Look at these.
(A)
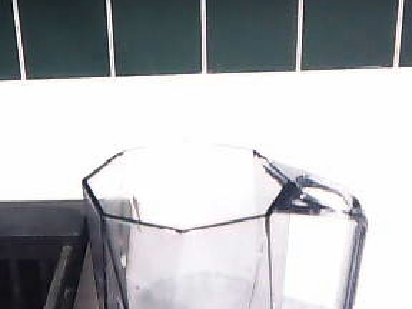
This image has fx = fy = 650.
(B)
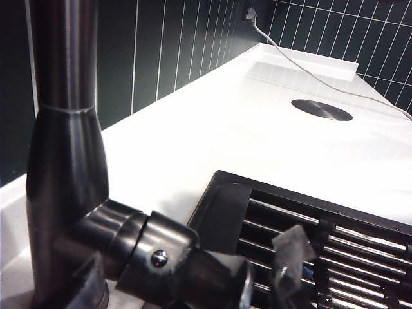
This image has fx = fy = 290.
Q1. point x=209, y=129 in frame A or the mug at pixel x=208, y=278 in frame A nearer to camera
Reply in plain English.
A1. That's the mug at pixel x=208, y=278 in frame A.

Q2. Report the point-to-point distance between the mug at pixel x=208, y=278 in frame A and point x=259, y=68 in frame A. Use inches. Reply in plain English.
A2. Roughly 13.1 in in a straight line.

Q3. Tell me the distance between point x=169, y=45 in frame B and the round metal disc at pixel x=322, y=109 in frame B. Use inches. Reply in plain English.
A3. They're about 21.1 in apart.

